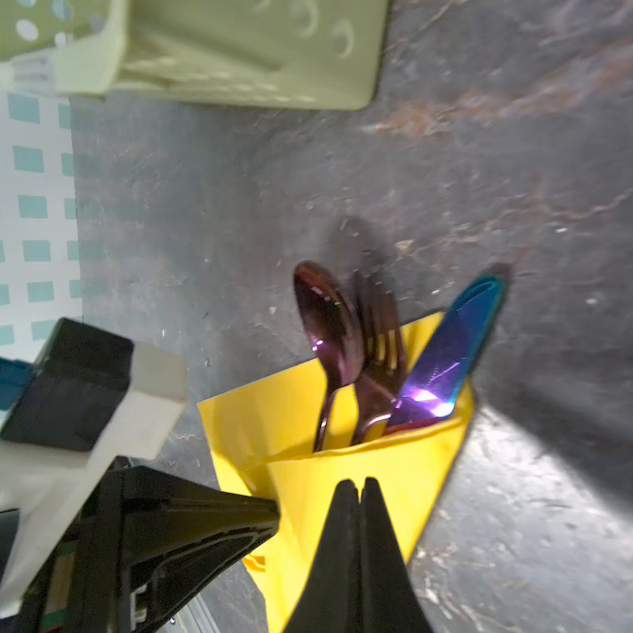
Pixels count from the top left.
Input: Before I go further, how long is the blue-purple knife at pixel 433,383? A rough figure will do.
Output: 6 centimetres
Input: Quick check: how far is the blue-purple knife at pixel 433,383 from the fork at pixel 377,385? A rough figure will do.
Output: 3 centimetres
